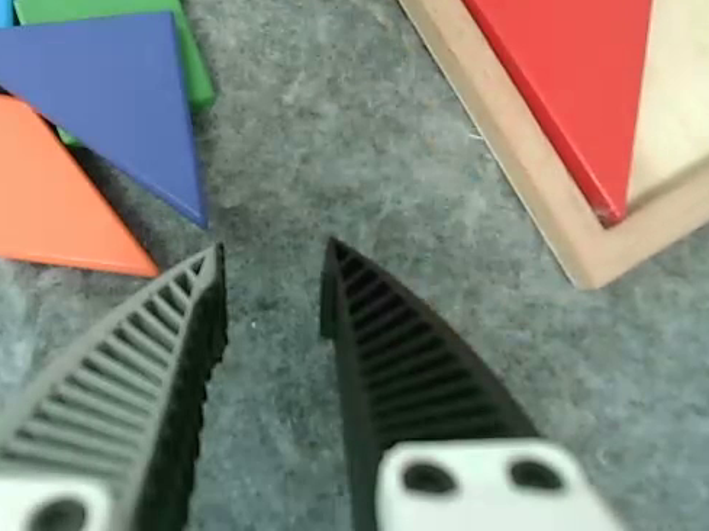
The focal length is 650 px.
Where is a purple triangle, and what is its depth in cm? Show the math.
Pixel: (105, 77)
Edge pixels: (73, 133), (157, 13)
Size in the image = sqrt((157 - 73)^2 + (133 - 13)^2) = 146 px
True size: about 3.1 cm
Distance from the camera = focal length * true size / size in the image = 650 * 3.1 / 146 = 13.8 cm
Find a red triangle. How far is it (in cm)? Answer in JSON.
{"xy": [560, 7], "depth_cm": 15.3}
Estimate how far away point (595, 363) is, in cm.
14.3
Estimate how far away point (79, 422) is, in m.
0.09
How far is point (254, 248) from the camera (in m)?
0.14
